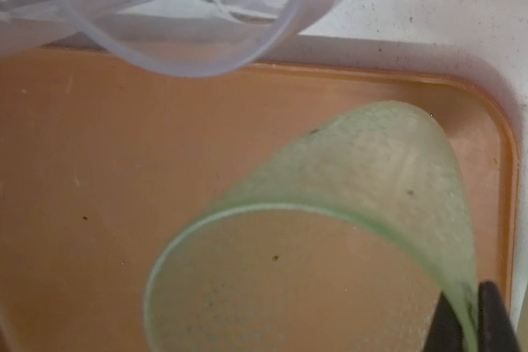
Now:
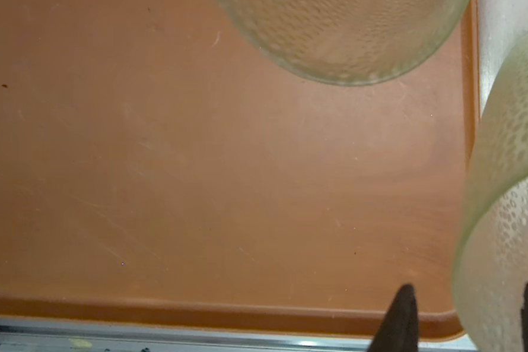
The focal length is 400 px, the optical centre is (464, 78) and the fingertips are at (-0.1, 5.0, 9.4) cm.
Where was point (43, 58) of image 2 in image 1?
[121, 201]
